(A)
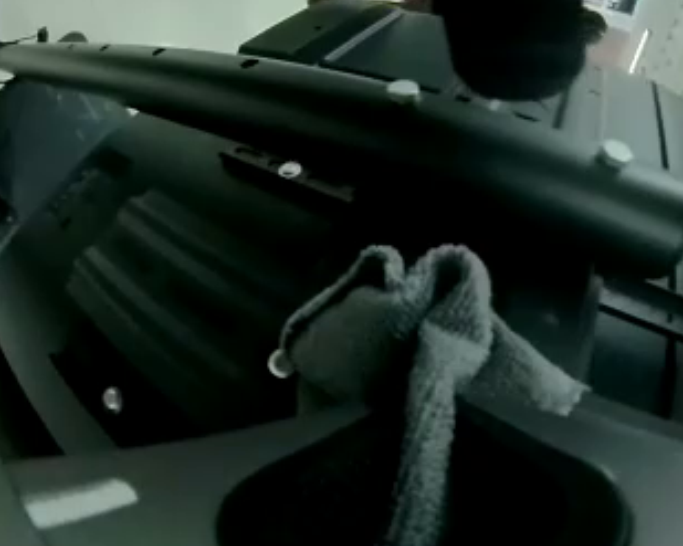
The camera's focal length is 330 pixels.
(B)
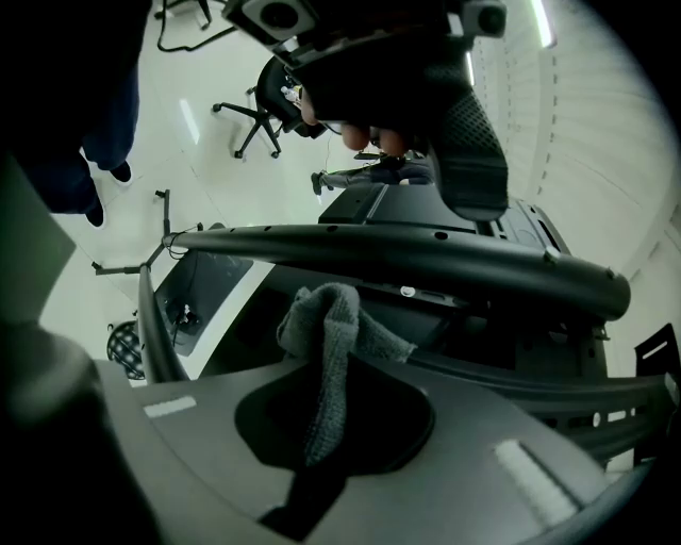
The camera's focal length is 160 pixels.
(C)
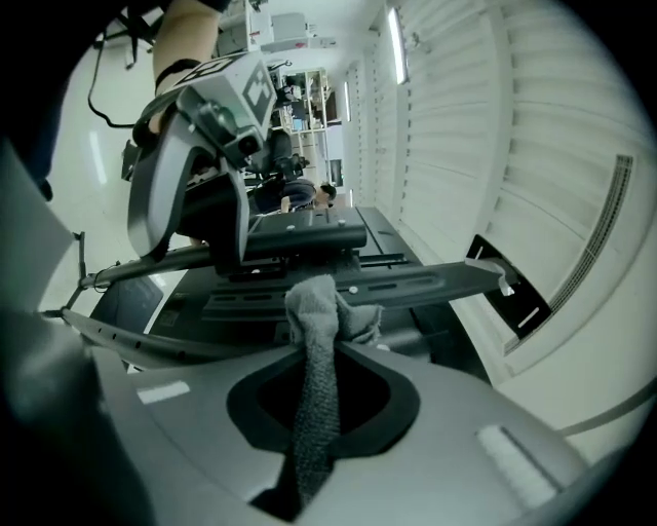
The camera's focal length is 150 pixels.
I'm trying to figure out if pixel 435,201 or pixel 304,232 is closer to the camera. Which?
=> Pixel 304,232
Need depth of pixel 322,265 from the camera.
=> 26.9 cm
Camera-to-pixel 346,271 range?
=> 25.1 cm
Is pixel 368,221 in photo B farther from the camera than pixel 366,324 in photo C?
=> Yes
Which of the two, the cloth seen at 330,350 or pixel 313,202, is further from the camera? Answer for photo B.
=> Pixel 313,202
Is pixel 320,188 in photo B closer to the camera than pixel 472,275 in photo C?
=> No
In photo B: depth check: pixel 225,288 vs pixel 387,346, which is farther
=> Pixel 225,288
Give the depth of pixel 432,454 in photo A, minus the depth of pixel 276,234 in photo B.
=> -7.5 cm
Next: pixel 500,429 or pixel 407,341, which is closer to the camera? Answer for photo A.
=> Pixel 500,429
